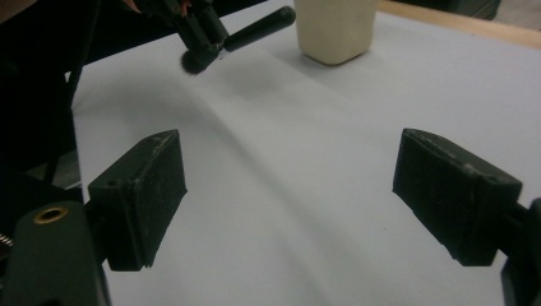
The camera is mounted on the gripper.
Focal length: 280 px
Question: Estimate the camera's range to the cup @ x=332, y=29.
Answer: roughly 12.8 inches

Question: Does the spot @ x=255, y=29 fall at a range of less than 5 inches from the camera? Write 1 for yes and 0 for no.
Answer: 0

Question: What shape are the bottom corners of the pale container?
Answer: Rounded.

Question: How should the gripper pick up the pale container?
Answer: Gently by its sides, kept upright.

Question: Report the point-to-point distance between the spot at pixel x=273, y=264 and the cup @ x=332, y=29.
Answer: roughly 10.6 inches

Question: What distance is the spot at pixel x=419, y=231 from the camera at?
Answer: roughly 7.4 inches

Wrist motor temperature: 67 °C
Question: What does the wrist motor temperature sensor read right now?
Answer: The wrist motor temperature reads 67 °C.

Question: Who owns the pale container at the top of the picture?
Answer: I can't tell who owns it from a photo.

